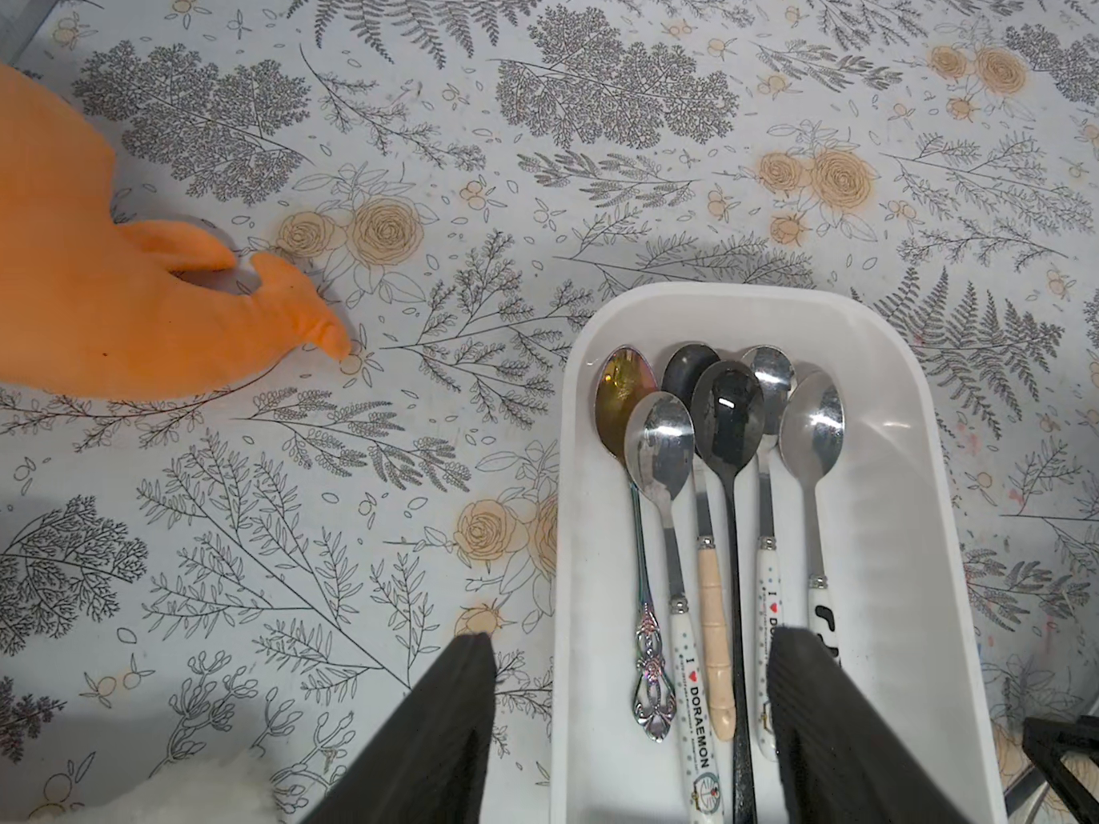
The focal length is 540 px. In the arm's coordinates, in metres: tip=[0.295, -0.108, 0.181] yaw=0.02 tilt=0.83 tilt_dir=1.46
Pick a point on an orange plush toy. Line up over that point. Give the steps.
Orange plush toy: pixel (3, 282)
Going straight down, the gripper lands at: (573, 595)
Gap right in the picture ≈ -0.222 m
Gap up in the picture ≈ 0.108 m
Picture right, in the arm's axes = (cos(yaw), sin(yaw)) = (cos(0.02), sin(0.02)) = (1.000, 0.020)
Picture up, in the arm's axes = (-sin(yaw), cos(yaw)) = (-0.020, 1.000)
Move = gap right × picture right + gap up × picture up = -0.222 × (1.000, 0.020) + 0.108 × (-0.020, 1.000) = (-0.224, 0.104) m
Target = tip + move = (0.295, -0.108) + (-0.224, 0.104) = (0.071, -0.004) m
Length of the move = √((-0.224)² + 0.104²) = 0.247 m
Lined up before moving (within 0.02 m)? 0.247 ≥ 0.02, so no
